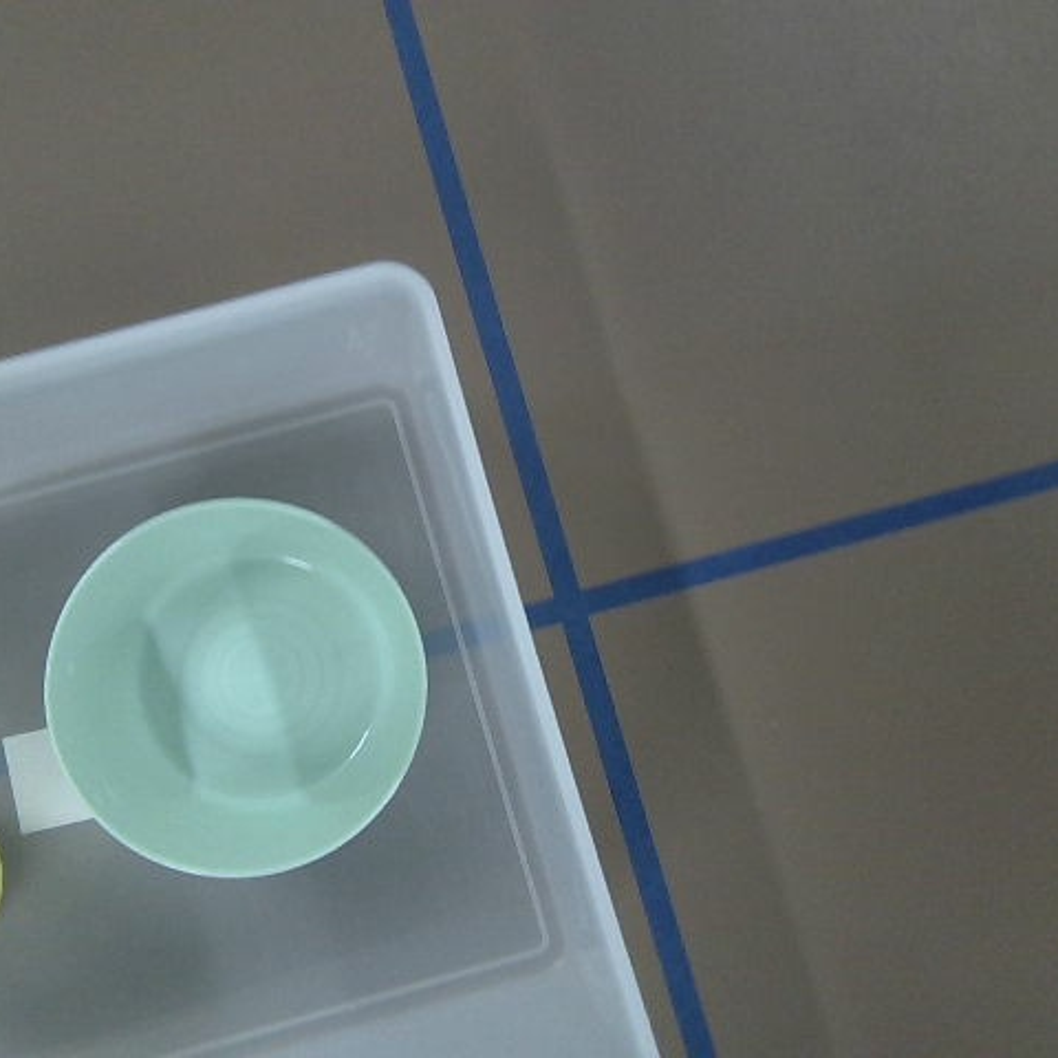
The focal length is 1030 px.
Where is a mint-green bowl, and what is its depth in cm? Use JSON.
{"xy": [239, 673], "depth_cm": 36.4}
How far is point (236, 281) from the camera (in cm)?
38.5
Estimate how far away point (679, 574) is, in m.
0.375
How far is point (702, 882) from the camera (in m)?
0.364
